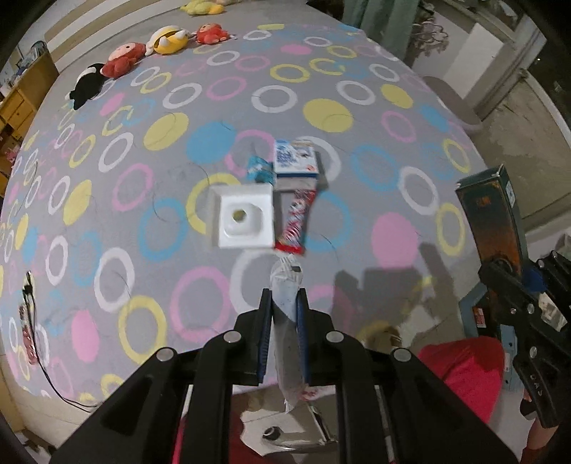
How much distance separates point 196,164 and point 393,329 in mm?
436

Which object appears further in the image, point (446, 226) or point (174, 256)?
point (446, 226)

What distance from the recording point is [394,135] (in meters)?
0.40

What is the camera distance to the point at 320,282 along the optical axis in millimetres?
307

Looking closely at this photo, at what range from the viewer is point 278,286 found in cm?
10.8

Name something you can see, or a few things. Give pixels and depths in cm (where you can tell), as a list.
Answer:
- white square tray (244, 220): 30.7 cm
- red snack wrapper (296, 221): 30.7 cm
- small blue packet (259, 169): 32.3 cm
- cable (36, 348)
- silvery plastic wrapper (286, 286): 10.7 cm

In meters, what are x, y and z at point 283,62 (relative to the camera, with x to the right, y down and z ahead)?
(-0.002, -0.494, 0.462)

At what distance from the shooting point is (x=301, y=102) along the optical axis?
41.0 cm

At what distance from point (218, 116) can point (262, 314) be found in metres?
0.43

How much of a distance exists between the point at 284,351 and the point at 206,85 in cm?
57.4

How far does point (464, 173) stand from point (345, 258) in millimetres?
419

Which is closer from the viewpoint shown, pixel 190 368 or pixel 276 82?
pixel 190 368

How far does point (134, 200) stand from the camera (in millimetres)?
326

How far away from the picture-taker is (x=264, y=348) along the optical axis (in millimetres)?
78

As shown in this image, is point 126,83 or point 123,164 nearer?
point 123,164

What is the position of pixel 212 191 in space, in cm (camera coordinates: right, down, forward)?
(-11.6, -8.0, 33.9)

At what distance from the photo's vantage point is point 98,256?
0.29 m

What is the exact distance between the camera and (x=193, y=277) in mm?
298
